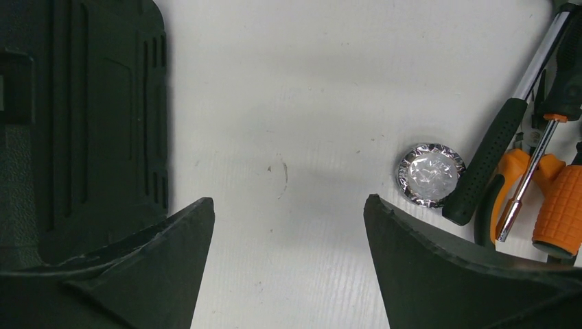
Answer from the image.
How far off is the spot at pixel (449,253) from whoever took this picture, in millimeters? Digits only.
75
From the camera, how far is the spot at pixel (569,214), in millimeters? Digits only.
195
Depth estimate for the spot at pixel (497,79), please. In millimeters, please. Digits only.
247
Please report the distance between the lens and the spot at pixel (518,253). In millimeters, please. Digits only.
239
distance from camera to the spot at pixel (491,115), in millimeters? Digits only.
248
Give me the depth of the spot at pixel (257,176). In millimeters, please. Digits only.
292
